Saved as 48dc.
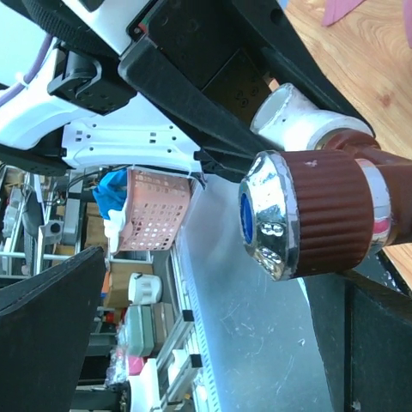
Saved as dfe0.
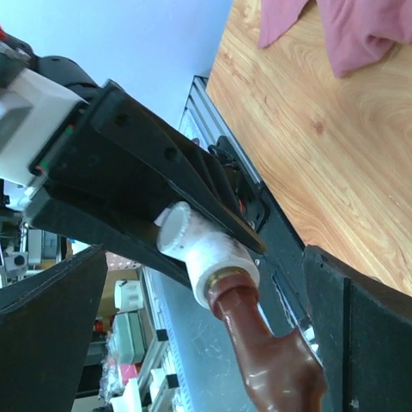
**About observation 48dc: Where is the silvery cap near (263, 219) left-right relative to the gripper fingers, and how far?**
Right: 1.8cm.

